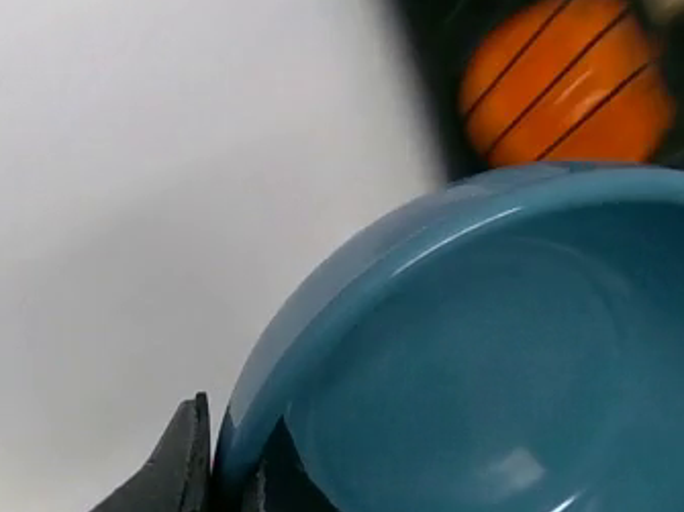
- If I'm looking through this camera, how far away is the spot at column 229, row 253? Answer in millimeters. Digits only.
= 458
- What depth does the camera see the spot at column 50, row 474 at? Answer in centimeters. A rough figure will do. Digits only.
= 38
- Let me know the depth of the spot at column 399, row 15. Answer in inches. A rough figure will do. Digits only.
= 21
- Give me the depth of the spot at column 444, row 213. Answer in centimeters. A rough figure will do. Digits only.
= 11
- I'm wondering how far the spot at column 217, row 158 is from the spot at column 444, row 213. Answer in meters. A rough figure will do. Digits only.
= 0.38
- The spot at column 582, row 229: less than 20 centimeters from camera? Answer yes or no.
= yes
